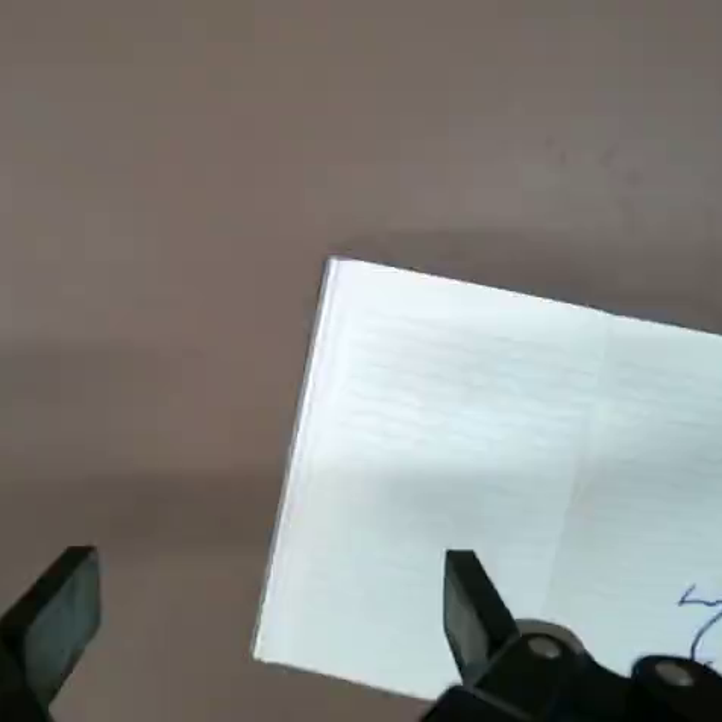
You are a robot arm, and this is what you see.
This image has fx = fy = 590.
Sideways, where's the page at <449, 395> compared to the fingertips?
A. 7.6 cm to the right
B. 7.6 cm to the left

A

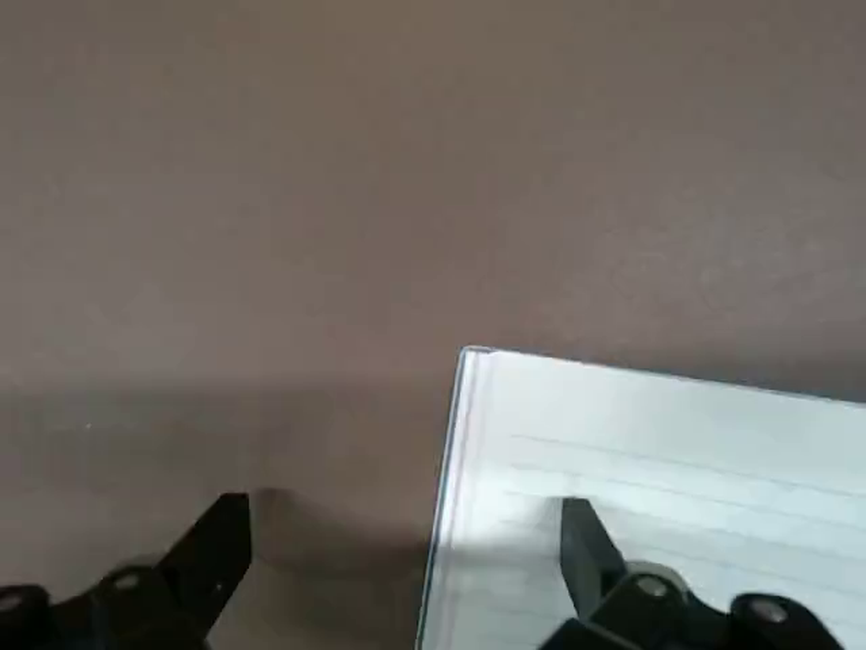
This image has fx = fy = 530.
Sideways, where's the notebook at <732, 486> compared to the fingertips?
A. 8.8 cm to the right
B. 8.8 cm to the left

A

